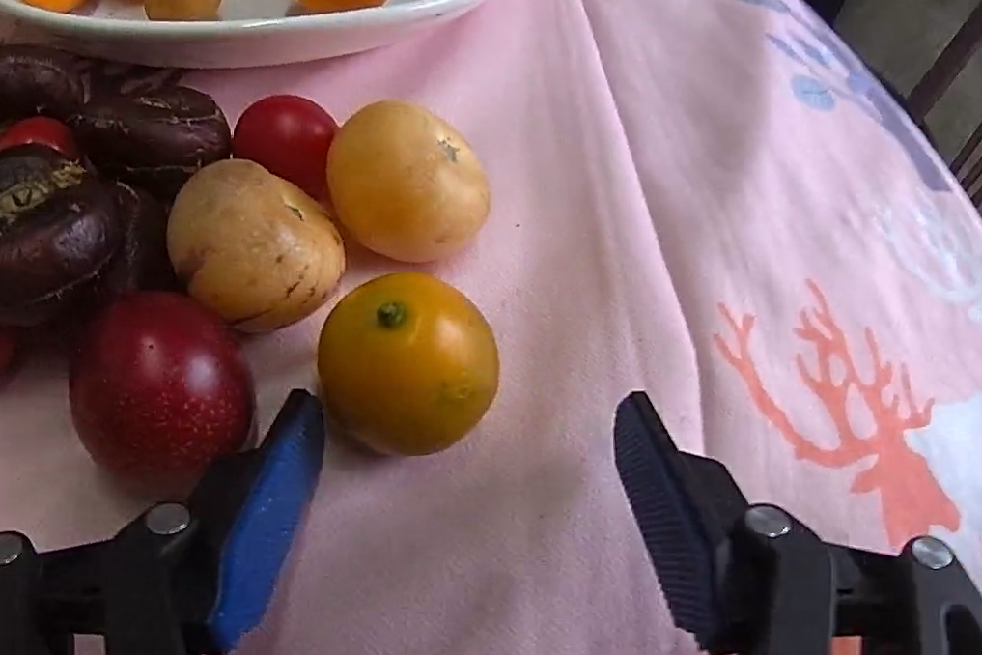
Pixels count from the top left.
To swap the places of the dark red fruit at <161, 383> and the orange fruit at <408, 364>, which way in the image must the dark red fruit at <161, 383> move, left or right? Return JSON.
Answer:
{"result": "right"}
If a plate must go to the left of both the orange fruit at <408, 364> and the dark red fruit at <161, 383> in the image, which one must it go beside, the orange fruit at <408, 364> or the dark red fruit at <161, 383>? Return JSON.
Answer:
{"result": "the dark red fruit"}
